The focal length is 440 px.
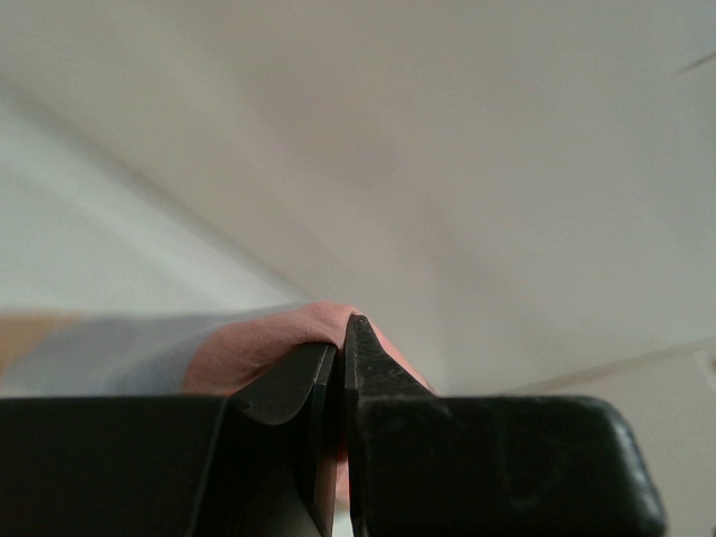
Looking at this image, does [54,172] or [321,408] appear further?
[54,172]

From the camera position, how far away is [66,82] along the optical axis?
0.455 m

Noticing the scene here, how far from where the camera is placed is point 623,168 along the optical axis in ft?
1.573

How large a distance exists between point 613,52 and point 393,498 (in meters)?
0.469

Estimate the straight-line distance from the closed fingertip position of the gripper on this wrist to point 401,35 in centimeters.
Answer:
33.4

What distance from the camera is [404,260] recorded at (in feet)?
2.074

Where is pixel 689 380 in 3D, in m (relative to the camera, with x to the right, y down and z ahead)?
(0.563, 0.182, 0.742)

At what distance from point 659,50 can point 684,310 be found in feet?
1.488

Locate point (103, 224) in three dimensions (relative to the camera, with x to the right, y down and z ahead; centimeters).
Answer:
(-28.2, -5.5, 47.6)

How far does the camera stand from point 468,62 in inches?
15.80

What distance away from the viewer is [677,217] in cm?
53.0

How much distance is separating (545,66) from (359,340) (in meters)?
0.392

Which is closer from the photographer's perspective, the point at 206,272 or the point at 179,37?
the point at 179,37

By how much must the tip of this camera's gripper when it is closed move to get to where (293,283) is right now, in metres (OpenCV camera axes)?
(-0.101, -0.002, 0.542)

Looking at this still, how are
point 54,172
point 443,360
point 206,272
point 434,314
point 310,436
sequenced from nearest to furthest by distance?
1. point 310,436
2. point 54,172
3. point 206,272
4. point 434,314
5. point 443,360

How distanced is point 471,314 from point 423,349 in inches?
5.82

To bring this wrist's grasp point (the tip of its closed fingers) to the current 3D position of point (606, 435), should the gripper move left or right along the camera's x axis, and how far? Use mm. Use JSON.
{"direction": "right", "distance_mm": 24}

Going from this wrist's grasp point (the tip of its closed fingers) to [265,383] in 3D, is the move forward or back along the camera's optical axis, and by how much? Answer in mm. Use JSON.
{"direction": "back", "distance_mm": 63}

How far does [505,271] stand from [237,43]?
17.65 inches

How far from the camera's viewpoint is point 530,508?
1.14 inches

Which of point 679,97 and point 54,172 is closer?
point 679,97

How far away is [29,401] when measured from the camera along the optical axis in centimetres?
3.4

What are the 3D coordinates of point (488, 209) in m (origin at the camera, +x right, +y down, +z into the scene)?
(0.158, -0.081, 0.543)

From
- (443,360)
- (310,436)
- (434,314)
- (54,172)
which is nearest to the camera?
(310,436)

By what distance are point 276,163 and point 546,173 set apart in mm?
310

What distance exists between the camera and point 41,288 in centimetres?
40.7

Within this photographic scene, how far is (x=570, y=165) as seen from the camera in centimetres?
48.1
